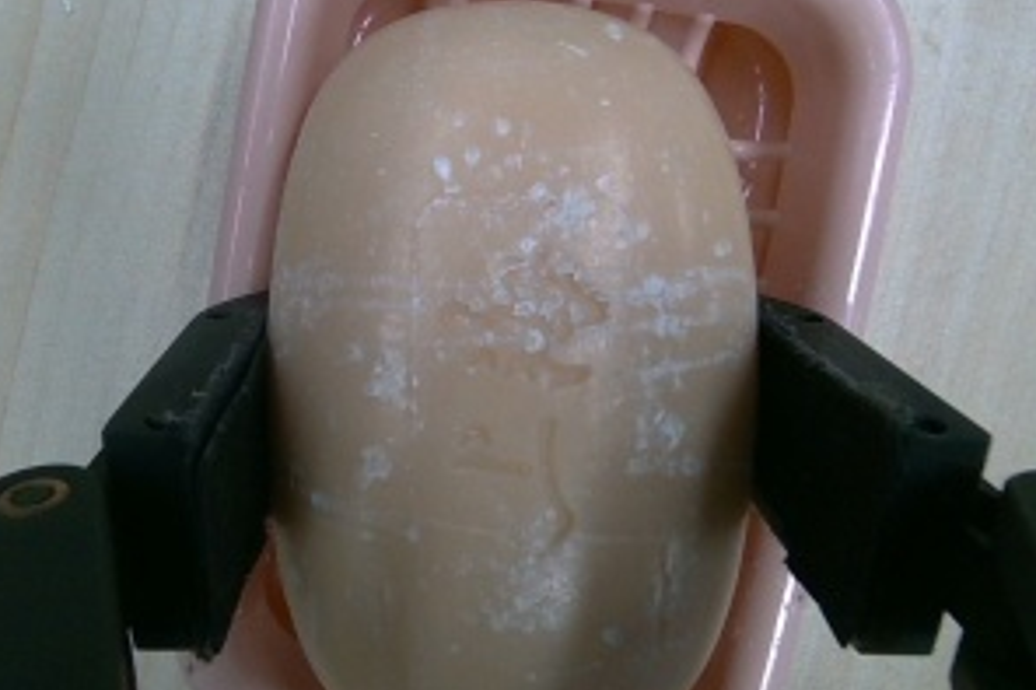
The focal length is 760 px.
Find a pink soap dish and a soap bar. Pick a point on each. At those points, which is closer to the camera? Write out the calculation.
Pink soap dish: at (852, 71), depth ≈ 9.4 cm
Soap bar: at (512, 352), depth ≈ 7.3 cm
Compare the depths: 7.3 < 9.4
Closer: soap bar
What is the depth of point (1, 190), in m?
0.134
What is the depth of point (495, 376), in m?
0.073
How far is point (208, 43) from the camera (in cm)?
13.0
